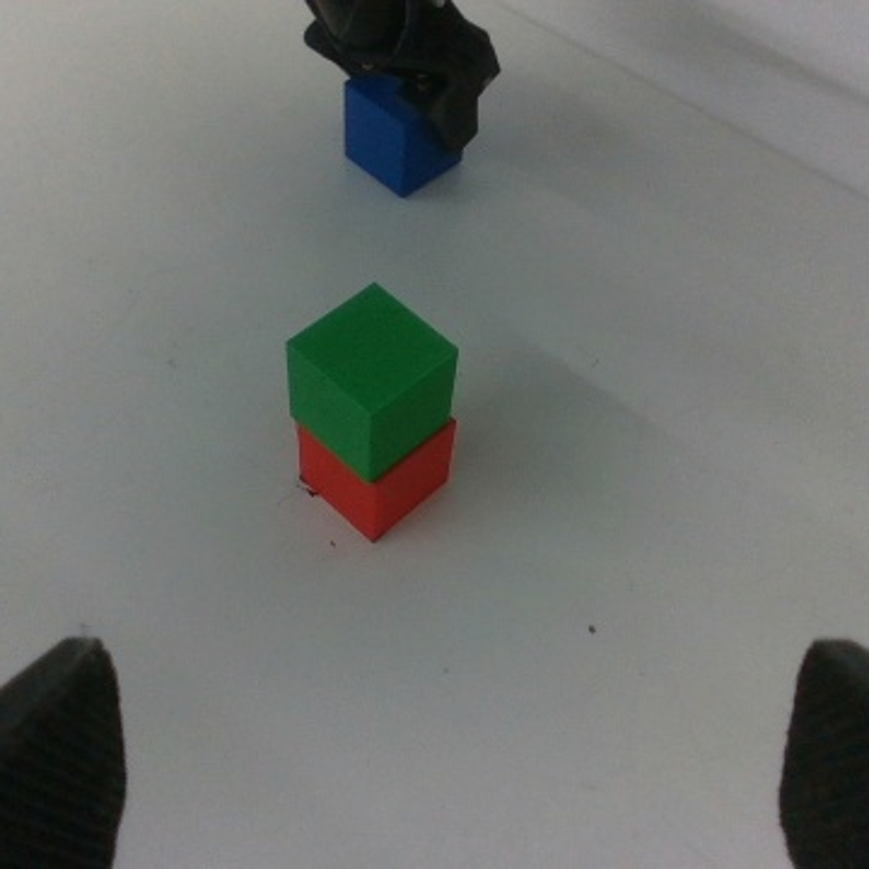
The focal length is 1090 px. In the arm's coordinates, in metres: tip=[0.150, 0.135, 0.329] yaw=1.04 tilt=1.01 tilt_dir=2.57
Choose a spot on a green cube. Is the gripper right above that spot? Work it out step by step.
Green cube: pixel (370, 360)
Spot straight below the gripper: below the picture
Gap right in the picture ~ -0.005 m
Gap up in the picture ~ 0.237 m
Picture right, in the arm's axes = (cos(yaw), sin(yaw)) = (cos(1.04), sin(1.04)) = (0.506, 0.862)
Picture up, in the arm's axes = (-sin(yaw), cos(yaw)) = (-0.862, 0.506)
Move = gap right * picture right + gap up * picture up = -0.005 * (0.506, 0.862) + 0.237 * (-0.862, 0.506) = (-0.207, 0.116) m
New position = tip + move = (0.150, 0.135) + (-0.207, 0.116) = (-0.057, 0.251) m
Length of the move = sqrt((-0.207)**2 + 0.116**2) = 0.237 m
Lined up (within 0.02 m)? 0.237 >= 0.02, so no
